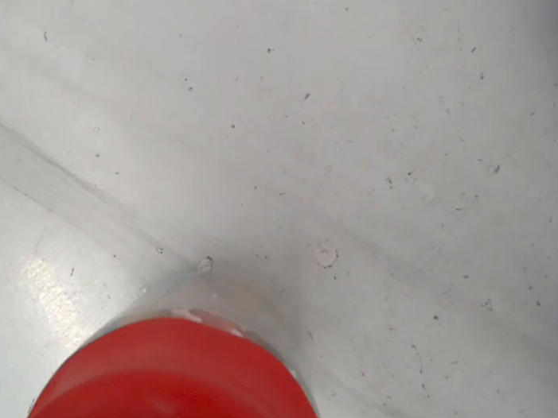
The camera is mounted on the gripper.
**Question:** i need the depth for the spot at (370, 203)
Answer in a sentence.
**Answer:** The camera is 22.7 centimeters from the spot at (370, 203).

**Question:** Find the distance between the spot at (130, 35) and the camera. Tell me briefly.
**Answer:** Estimated at 22.0 centimeters.

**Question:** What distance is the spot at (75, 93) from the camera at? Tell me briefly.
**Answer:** Close to 21.9 centimeters.

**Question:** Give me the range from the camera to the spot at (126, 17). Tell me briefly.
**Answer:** Maybe 22.0 centimeters.

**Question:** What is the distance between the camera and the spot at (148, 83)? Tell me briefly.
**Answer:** Depth: 22.1 centimeters.

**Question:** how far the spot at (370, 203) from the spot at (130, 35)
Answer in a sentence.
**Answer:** I get 12.1 centimeters.

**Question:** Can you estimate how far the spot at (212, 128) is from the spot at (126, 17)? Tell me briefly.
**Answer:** Roughly 6.0 centimeters in a straight line.

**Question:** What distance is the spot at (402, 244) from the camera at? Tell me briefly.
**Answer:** About 22.8 centimeters.

